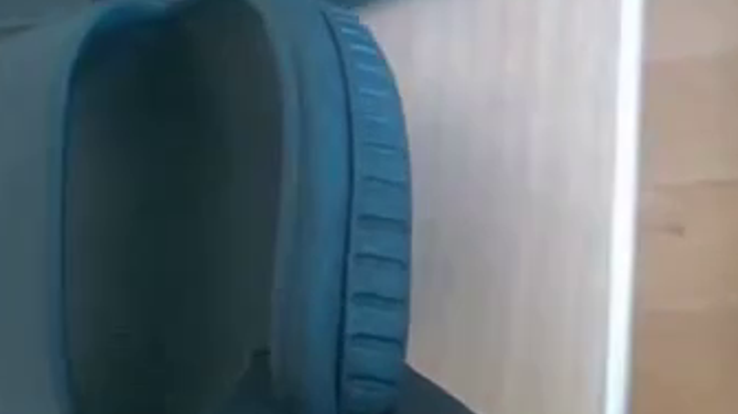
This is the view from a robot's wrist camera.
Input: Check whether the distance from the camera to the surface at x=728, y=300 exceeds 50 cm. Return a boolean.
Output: False
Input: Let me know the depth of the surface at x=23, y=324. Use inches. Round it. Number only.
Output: 4
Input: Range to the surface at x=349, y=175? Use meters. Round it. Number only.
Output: 0.09
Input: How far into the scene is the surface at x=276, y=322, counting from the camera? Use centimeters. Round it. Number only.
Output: 8
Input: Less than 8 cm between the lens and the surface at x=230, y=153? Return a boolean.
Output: False
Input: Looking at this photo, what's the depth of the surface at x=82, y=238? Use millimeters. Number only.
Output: 128
